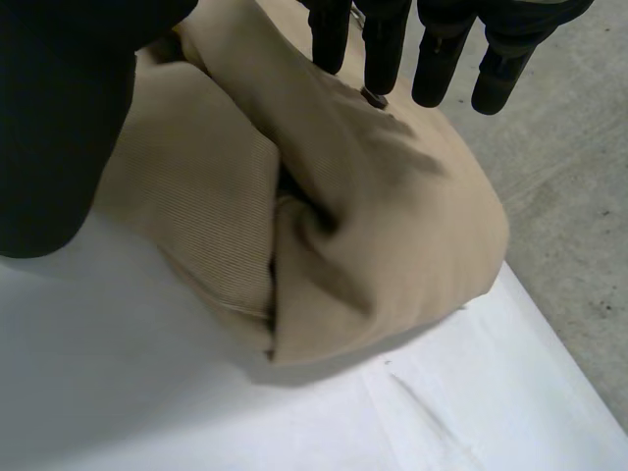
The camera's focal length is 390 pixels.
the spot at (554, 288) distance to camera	579 mm
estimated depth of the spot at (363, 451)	130 mm
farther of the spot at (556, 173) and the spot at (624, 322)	the spot at (556, 173)
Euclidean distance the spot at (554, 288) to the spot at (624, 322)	90 mm
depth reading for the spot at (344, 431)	130 mm
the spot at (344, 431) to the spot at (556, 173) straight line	624 mm
